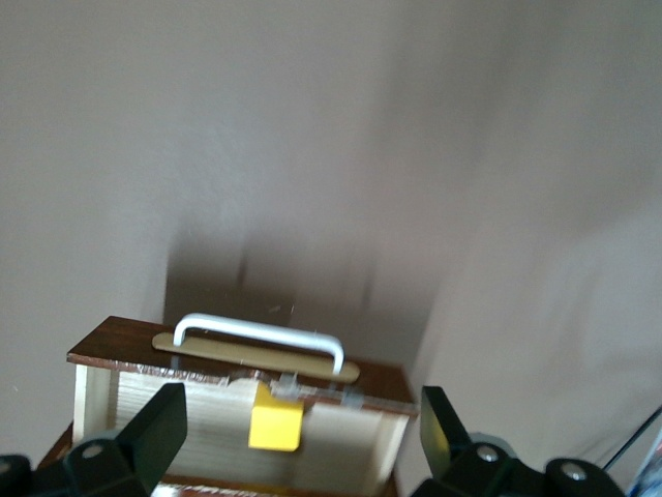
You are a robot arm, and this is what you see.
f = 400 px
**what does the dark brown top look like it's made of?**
wood, or wood-look board

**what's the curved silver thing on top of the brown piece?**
a handle

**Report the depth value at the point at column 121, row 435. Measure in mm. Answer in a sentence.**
Along the camera's viewing axis, the point at column 121, row 435 is 115 mm out.

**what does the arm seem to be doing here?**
probably reaching for the small wooden cabinet or something on it

